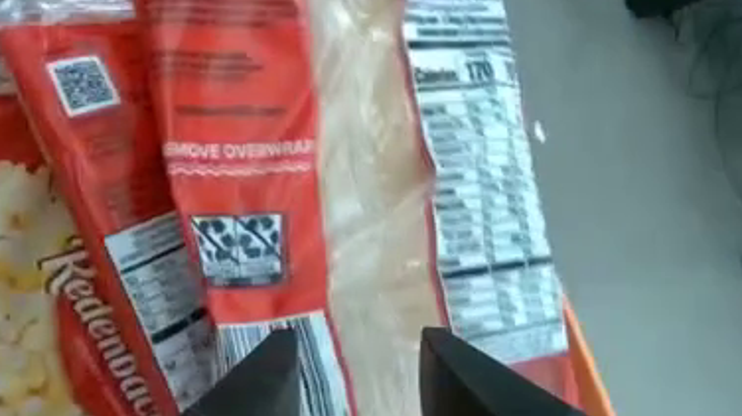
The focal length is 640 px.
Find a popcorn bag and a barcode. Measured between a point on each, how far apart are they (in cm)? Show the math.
Popcorn bag: pixel (338, 87), depth ≈ 17.0 cm
Barcode: pixel (79, 73), depth ≈ 15.5 cm
Difference in the image plane ≈ 6.4 cm
Depth difference = 17.0 - 15.5 = 1.5 cm
Straight-line distance = sqrt(difference in the image plane^2 + depth difference^2) = sqrt(6.4^2 + 1.5^2) = 6.6 cm
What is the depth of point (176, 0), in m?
0.158
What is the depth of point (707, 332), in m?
1.917
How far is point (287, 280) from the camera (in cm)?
15.8
